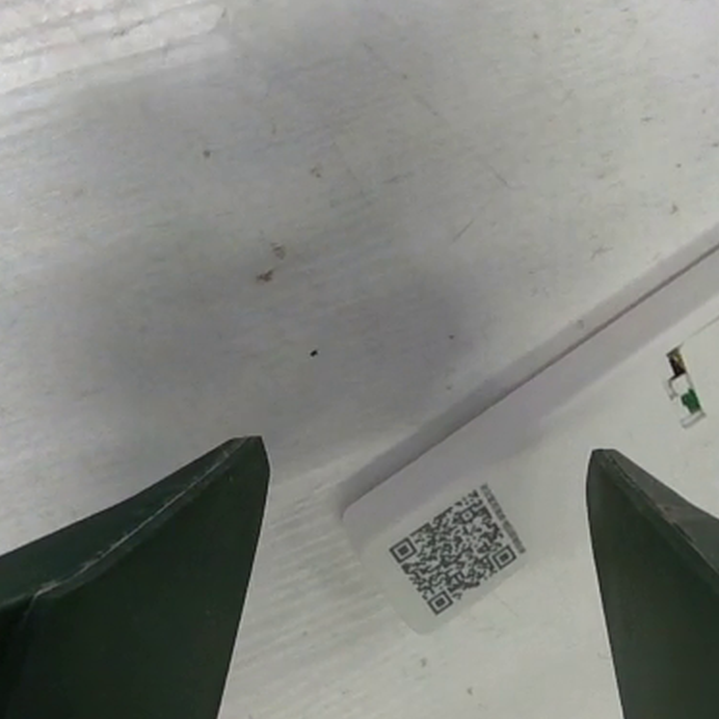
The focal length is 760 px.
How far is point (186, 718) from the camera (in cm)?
10.9
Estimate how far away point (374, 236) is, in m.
0.175
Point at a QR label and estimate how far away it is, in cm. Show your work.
Position in the image: (467, 544)
Edges: (411, 583), (506, 518)
Size in pixels = √((506 − 411)² + (583 − 518)²) = 115 px
Actual size ≈ 2.8 cm
Depth = focal length × actual size / size in pixels = 760 × 2.8 / 115 = 18.5 cm
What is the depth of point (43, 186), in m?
0.148
